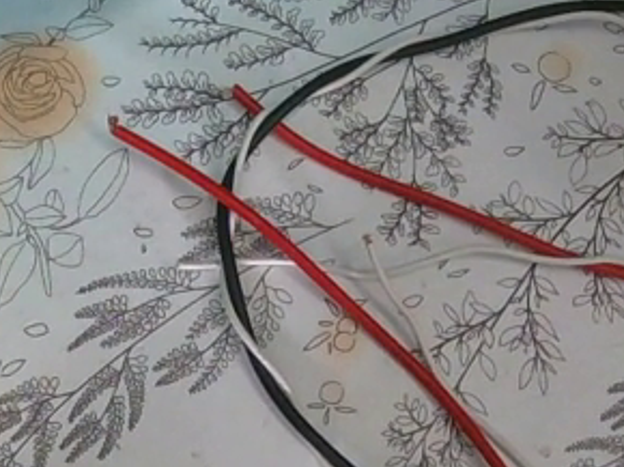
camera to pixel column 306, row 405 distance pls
7.8 in
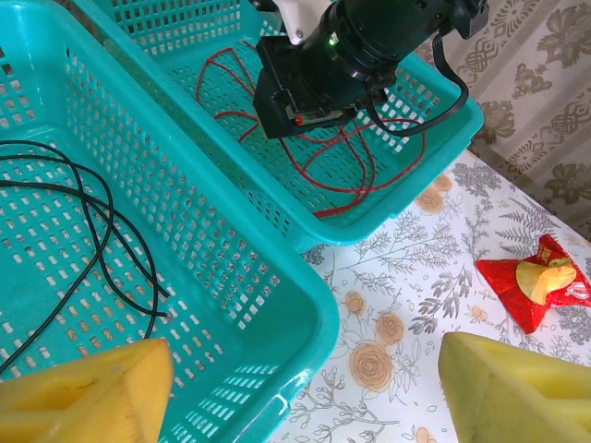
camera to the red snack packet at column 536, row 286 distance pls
14.2 in
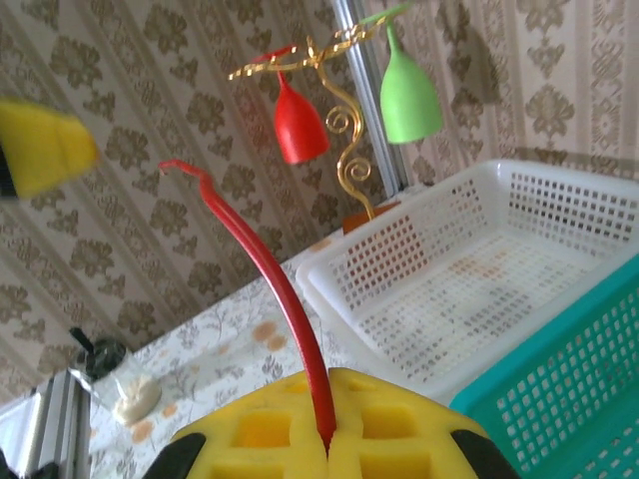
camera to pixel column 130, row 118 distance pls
24.3 in
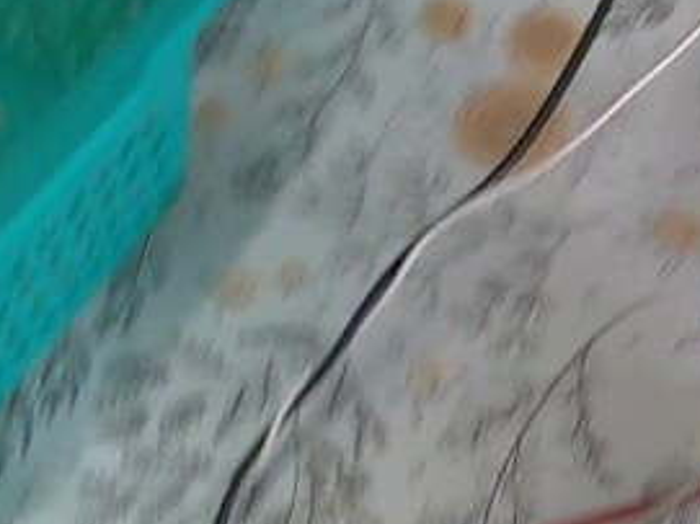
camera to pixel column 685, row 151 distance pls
12.9 in
